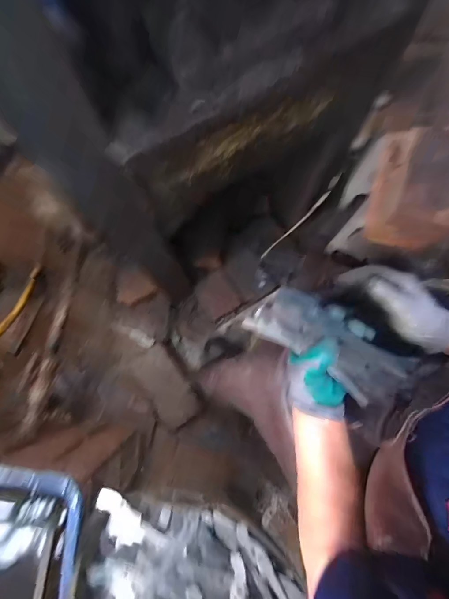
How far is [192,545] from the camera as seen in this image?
1.511ft

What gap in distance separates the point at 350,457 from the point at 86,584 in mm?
493

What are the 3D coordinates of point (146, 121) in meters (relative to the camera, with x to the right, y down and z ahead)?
(-0.087, -0.198, 0.309)

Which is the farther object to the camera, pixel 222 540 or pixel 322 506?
pixel 222 540

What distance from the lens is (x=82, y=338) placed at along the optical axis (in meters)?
0.800

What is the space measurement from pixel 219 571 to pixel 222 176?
2.149 ft

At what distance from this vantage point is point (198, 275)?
817 millimetres

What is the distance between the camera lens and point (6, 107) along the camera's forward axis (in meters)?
0.577

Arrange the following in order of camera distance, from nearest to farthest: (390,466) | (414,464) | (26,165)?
(414,464)
(390,466)
(26,165)

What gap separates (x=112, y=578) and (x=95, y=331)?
0.539 meters

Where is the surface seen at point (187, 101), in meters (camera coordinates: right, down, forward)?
(-0.041, -0.217, 0.304)

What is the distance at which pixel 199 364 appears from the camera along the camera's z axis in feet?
2.841

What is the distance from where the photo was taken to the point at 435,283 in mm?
826

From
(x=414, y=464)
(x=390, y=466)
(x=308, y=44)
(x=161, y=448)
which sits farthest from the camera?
(x=161, y=448)

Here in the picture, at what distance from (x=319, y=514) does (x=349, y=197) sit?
0.799 metres

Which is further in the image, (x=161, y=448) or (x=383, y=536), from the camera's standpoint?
(x=161, y=448)

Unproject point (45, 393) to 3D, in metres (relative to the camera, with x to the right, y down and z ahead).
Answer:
(-0.459, 0.241, 0.711)

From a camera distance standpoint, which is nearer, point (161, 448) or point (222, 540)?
point (222, 540)

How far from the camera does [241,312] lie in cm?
84.3

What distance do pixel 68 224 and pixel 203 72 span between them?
2.126ft

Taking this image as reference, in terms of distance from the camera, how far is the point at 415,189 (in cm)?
46.2

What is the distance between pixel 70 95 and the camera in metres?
0.545

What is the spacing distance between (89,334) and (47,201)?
37.6 cm
